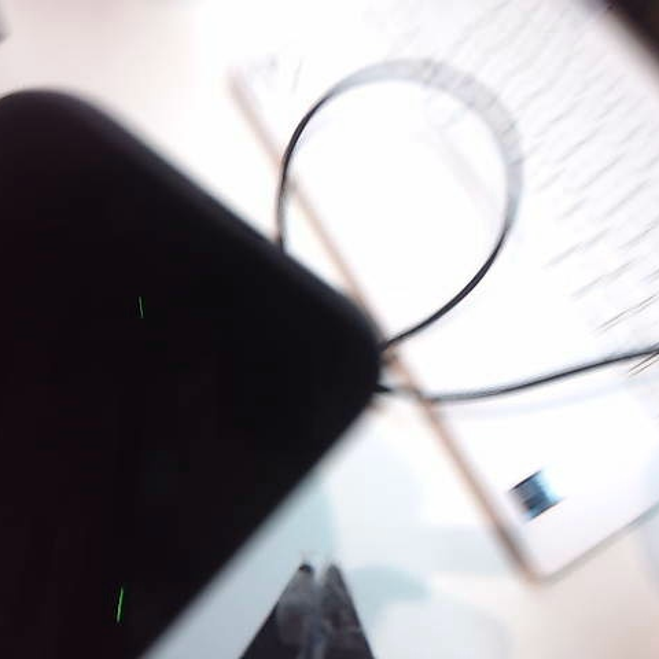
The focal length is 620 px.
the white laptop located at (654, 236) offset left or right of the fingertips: 14.2cm right
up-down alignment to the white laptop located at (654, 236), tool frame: 4.1cm down
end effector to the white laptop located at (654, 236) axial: 22.6cm
